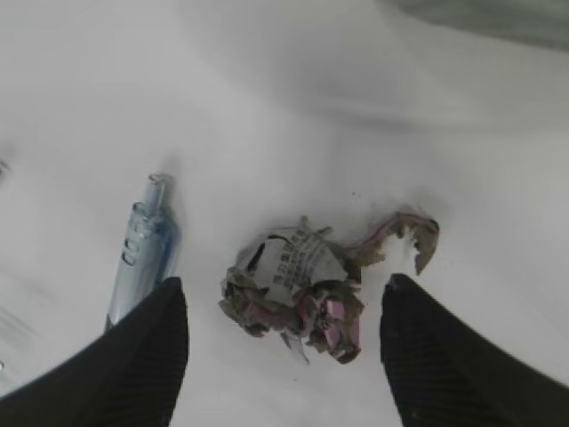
I want to know how far the spot at (377, 267) is from the camera. I need it in cm.

15cm

How far away does the spot at (300, 166) sit from the point where this was shot? I need it in cm.

15cm

What is the distance between the camera and the spot at (390, 327)? I need it in cm.

11cm

Next, the distance between the spot at (348, 342) and the spot at (390, 327). I need it in cm.

4cm

